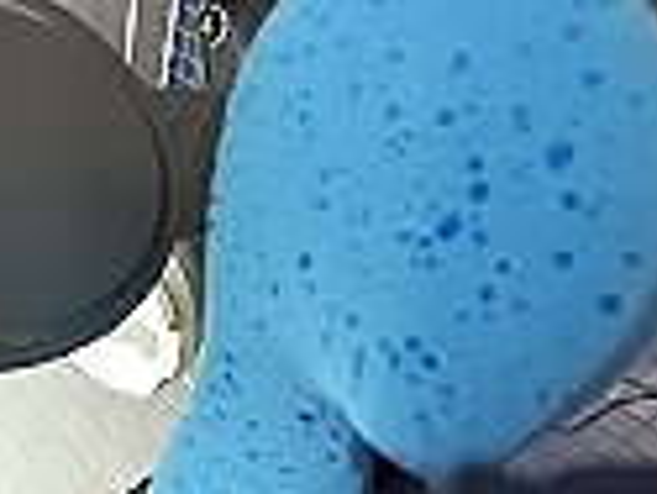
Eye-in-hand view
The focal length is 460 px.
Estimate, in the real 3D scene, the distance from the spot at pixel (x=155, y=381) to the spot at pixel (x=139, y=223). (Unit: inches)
Approximately 25.7 inches
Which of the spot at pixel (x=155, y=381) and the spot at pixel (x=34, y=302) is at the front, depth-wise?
The spot at pixel (x=34, y=302)
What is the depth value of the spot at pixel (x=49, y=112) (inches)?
Approximately 6.0 inches
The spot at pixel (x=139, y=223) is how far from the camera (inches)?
Approximately 6.8 inches
